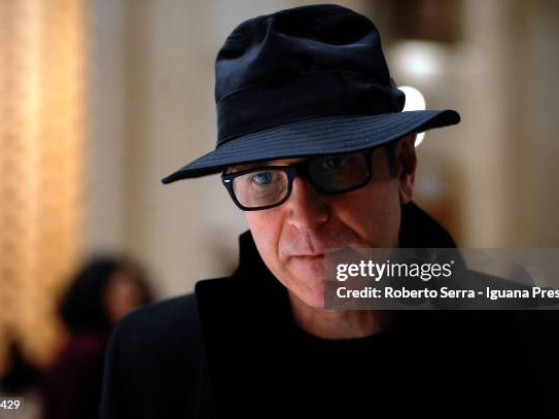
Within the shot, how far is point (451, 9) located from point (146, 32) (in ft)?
7.05

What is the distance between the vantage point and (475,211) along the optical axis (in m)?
2.78

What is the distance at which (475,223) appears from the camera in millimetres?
2365

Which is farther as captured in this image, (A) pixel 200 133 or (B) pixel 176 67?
(B) pixel 176 67

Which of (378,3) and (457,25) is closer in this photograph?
(378,3)

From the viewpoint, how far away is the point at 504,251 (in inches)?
47.4

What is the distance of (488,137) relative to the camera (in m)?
3.32

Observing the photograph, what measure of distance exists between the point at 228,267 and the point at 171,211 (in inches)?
19.4

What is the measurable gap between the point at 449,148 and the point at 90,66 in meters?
1.24

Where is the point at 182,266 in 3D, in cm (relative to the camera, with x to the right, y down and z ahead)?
(-31, 18, 243)

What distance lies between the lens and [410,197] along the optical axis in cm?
132

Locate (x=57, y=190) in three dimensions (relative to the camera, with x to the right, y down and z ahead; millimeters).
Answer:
(-1415, -118, 4897)

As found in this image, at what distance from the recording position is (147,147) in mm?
2139

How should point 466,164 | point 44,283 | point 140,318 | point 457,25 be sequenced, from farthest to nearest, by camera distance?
1. point 44,283
2. point 457,25
3. point 466,164
4. point 140,318

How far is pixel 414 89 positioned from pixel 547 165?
4.39ft

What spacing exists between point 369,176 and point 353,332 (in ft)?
0.90

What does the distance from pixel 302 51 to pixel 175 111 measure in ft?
2.75

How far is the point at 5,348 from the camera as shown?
177 inches

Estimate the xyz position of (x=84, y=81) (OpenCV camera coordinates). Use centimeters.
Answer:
(-73, -48, 288)

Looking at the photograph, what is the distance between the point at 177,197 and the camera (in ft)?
6.85

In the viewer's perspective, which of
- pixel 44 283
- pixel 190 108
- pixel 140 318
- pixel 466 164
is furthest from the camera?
pixel 44 283

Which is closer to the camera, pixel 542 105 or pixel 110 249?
pixel 542 105

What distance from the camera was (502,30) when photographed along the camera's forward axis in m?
3.07
